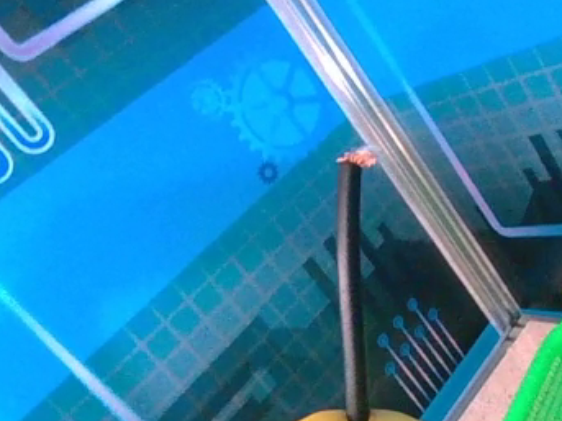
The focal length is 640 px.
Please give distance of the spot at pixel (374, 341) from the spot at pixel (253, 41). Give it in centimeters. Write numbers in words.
forty-five centimetres
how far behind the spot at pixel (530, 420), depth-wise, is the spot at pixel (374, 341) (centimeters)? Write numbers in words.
twenty-four centimetres
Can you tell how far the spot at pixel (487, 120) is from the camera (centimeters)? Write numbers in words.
seventy-eight centimetres
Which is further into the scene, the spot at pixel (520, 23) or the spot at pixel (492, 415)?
the spot at pixel (492, 415)
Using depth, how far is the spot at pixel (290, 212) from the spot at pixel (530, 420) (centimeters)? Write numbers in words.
thirty-nine centimetres
